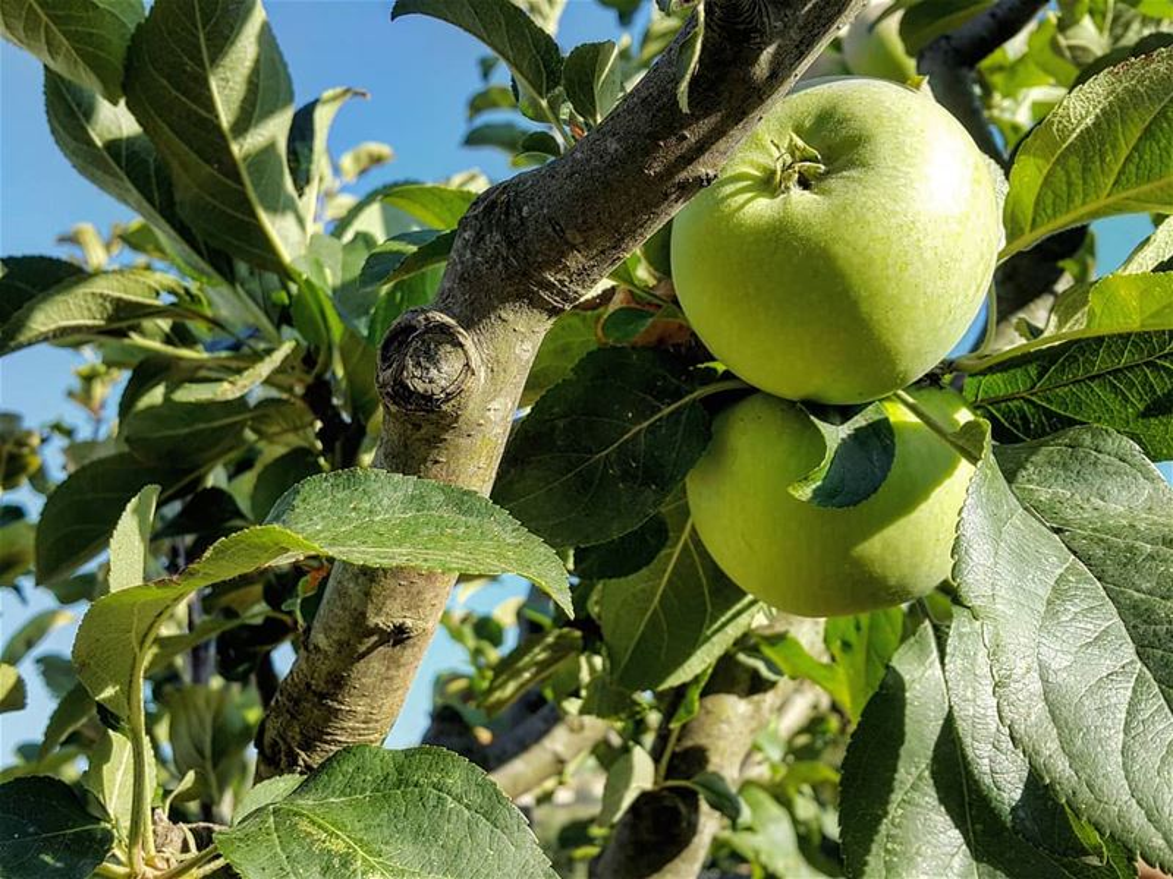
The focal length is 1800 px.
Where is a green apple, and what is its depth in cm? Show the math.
Pixel: (839, 242)
Edge pixels: (722, 359), (959, 125)
Size in pixels = √((959 − 722)² + (359 − 125)²) = 333 px
Actual size ≈ 8.0 cm
Distance from the camera = focal length × actual size ÷ size in pixels = 1800 × 8.0 ÷ 333 = 43.2 cm
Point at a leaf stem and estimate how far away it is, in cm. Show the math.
Pixel: (936, 427)
Edge pixels: (896, 391), (978, 463)
Size in pixels = √((978 − 896)² + (463 − 391)²) = 109 px
Actual size ≈ 2.8 cm
Distance from the camera = focal length × actual size ÷ size in pixels = 1800 × 2.8 ÷ 109 = 46.2 cm
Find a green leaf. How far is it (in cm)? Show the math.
Pixel: (311, 532)
Edge pixels: (82, 624), (500, 510)
Size in pixels = √((500 − 82)² + (624 − 510)²) = 433 px
Actual size ≈ 8.6 cm
Distance from the camera = focal length × actual size ÷ size in pixels = 1800 × 8.6 ÷ 433 = 35.8 cm
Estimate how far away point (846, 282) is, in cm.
42.3
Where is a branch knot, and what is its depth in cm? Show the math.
Pixel: (425, 362)
Edge pixels: (386, 405), (459, 324)
Size in pixels = √((459 − 386)² + (405 − 324)²) = 109 px
Actual size ≈ 2.3 cm
Distance from the camera = focal length × actual size ÷ size in pixels = 1800 × 2.3 ÷ 109 = 38.0 cm
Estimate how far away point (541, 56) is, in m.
0.475
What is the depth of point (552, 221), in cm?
38.6
